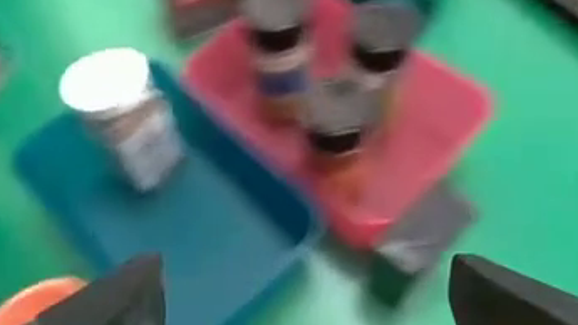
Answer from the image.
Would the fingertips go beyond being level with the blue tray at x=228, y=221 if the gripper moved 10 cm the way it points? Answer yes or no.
No.

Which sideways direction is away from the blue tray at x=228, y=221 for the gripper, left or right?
Right.

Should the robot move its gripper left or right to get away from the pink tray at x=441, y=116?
Left.

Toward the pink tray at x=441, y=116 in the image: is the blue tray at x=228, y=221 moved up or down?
Up.

